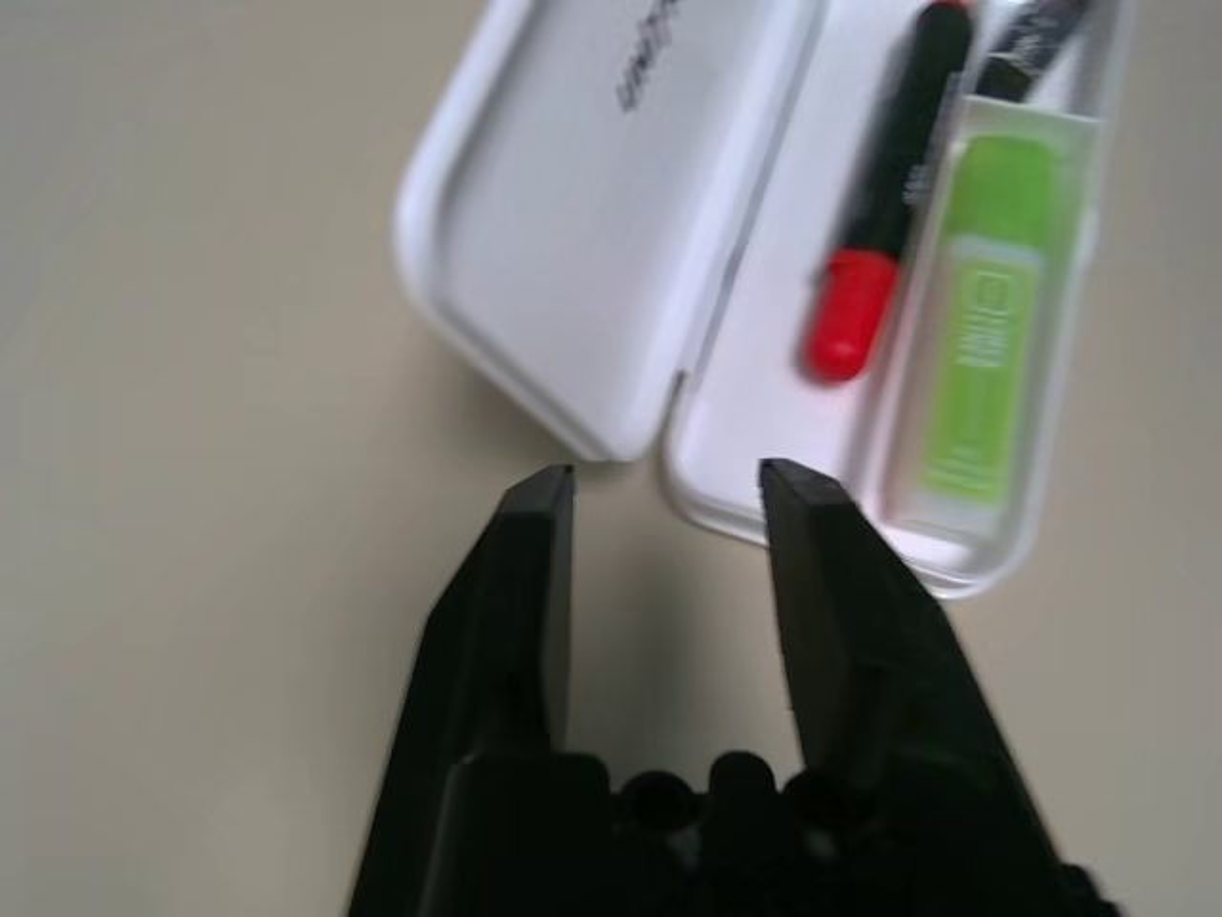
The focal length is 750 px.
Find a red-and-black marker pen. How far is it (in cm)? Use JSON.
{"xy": [863, 272], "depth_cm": 19.4}
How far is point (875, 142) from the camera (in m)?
0.214
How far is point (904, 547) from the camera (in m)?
0.189
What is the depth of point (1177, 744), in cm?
17.2
